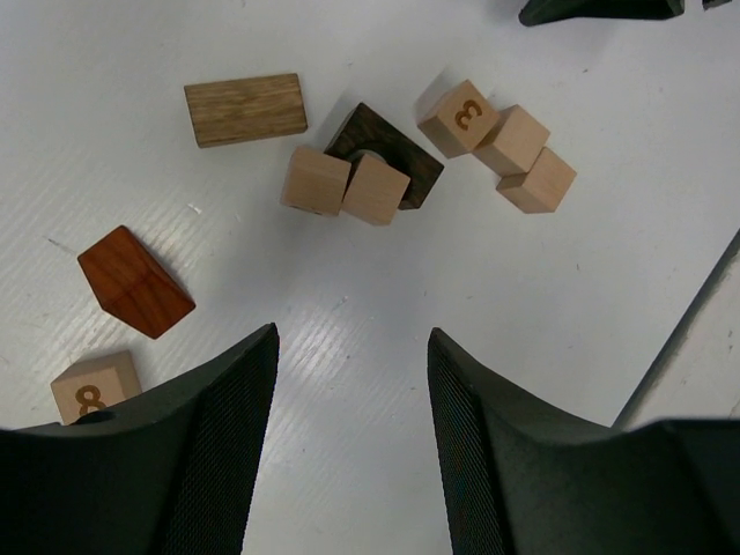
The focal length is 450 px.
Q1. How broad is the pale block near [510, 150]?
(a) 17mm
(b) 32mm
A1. b

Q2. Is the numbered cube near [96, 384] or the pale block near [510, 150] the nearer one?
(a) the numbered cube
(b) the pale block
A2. a

